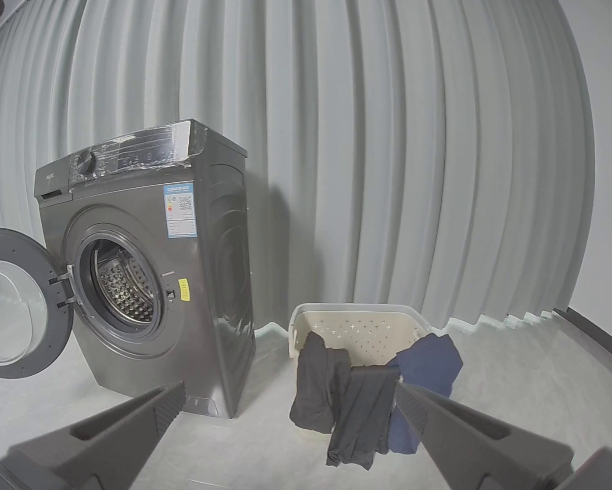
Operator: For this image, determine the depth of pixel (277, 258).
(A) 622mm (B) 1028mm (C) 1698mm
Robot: B
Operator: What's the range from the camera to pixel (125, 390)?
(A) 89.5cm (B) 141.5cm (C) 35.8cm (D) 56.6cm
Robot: D
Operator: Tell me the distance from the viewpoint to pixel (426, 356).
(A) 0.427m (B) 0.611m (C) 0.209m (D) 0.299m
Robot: A
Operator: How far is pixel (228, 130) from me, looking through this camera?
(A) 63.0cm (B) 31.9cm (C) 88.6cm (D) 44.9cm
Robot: C
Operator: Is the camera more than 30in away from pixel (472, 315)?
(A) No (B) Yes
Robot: B
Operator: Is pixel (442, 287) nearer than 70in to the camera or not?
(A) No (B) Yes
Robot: B
